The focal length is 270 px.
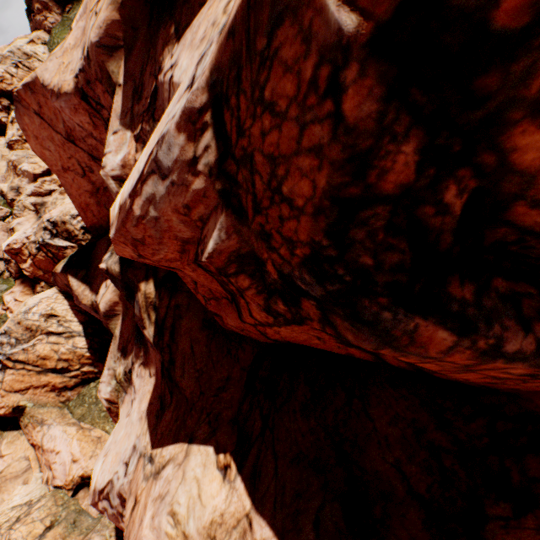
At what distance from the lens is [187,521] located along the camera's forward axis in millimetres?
7922

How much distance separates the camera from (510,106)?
2.50 m

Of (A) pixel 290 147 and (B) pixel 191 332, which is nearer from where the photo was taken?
(A) pixel 290 147

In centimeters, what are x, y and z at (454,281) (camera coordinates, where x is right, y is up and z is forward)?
(278, -17, 408)

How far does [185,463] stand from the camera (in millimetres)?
9203

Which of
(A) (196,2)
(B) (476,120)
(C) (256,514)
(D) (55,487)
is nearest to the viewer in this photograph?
(B) (476,120)

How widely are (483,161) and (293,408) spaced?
7.50 meters

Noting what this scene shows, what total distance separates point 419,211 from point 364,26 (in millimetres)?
2110

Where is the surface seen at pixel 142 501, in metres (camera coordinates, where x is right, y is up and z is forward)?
(-4.66, -8.44, 9.84)

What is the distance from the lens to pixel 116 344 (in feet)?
64.1

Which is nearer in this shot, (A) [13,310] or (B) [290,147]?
(B) [290,147]

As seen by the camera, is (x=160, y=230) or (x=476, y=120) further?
(x=160, y=230)

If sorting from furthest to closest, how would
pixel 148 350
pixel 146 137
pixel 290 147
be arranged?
pixel 148 350, pixel 146 137, pixel 290 147

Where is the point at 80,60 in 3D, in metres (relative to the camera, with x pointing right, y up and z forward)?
(-10.39, 11.50, 14.80)

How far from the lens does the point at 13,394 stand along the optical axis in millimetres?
24469

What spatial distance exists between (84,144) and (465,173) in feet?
83.0

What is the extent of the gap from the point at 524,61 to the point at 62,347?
3342 cm

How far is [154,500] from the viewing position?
9242 mm

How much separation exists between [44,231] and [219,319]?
29.3 metres

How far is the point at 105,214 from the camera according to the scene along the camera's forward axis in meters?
26.2

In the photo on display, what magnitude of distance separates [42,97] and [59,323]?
1961 cm

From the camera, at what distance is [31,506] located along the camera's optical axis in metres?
20.2

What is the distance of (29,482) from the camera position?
2234cm
